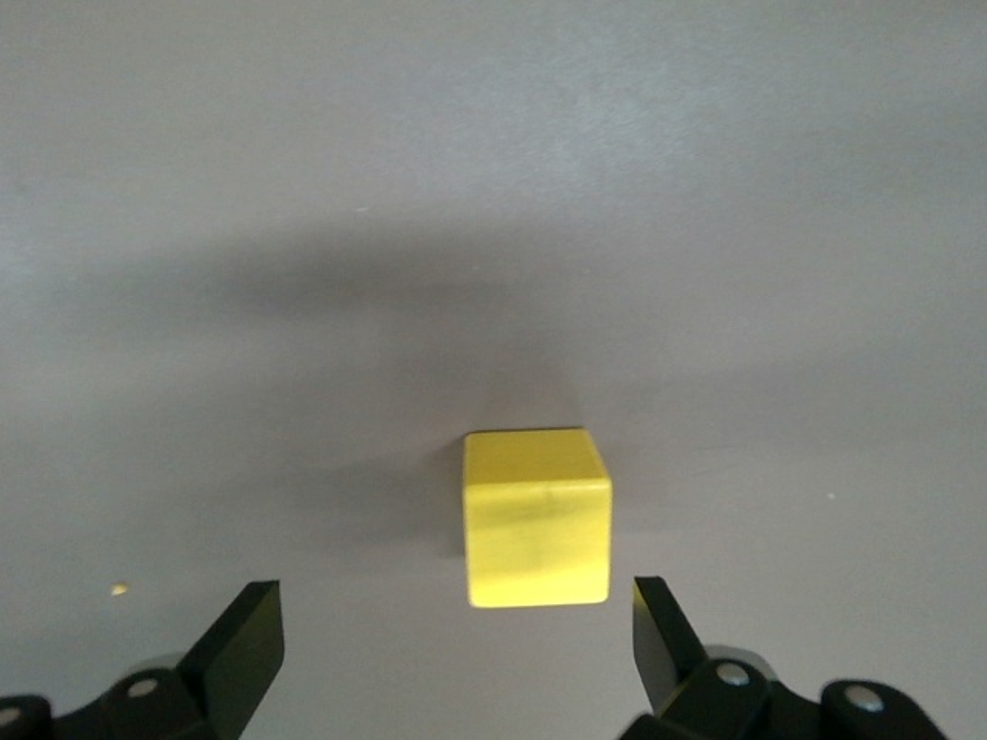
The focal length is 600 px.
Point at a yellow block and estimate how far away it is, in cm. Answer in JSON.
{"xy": [535, 486], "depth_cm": 20.2}
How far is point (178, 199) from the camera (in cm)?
21.7
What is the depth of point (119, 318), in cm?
22.9
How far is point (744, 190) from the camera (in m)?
0.221
